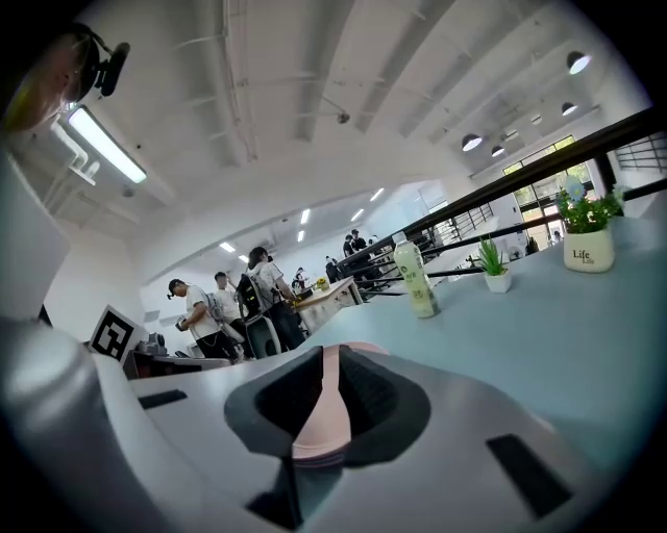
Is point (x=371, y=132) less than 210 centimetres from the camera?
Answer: No.
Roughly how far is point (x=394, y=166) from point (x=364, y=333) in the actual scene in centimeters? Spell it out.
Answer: Four hundred seventeen centimetres.
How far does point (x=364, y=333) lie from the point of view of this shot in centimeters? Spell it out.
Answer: Forty-three centimetres.
